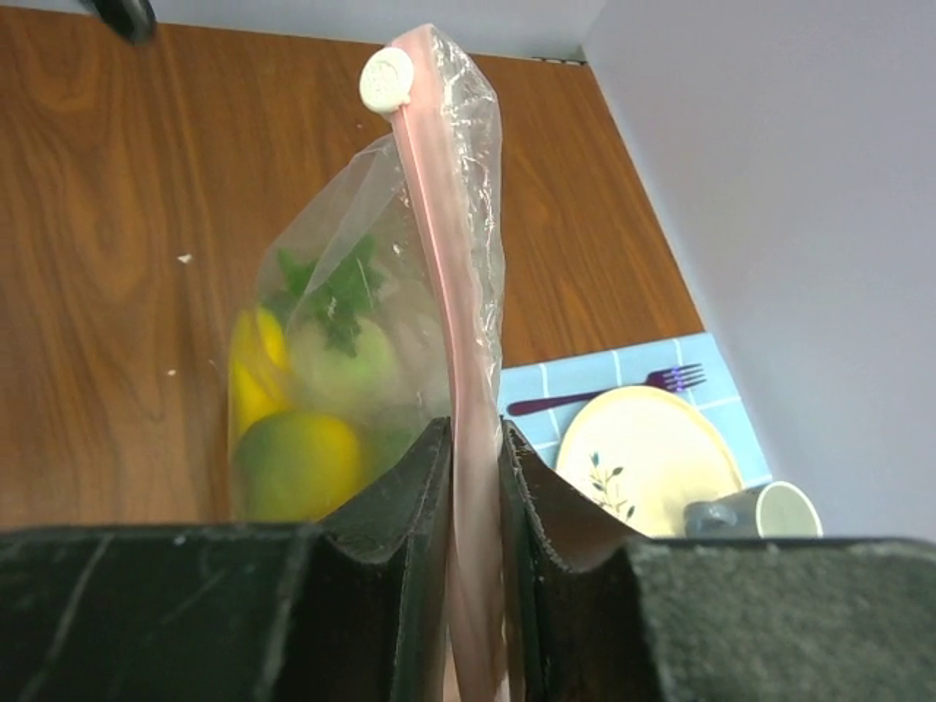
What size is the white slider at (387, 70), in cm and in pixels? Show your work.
Actual size ~ 1.6 cm
Edges: (381, 114), (391, 47)
Size in pixels = sqrt((391 - 381)**2 + (114 - 47)**2) = 68 px
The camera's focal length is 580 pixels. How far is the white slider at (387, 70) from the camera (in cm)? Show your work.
Distance = focal length * actual size / size in pixels = 580 * 1.6 / 68 = 13.6 cm
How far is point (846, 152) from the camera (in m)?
0.475
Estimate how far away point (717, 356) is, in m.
0.598
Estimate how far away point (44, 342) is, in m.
0.361
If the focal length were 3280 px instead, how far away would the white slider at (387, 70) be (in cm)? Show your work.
Distance = focal length * actual size / size in pixels = 3280 * 1.6 / 68 = 77.2 cm
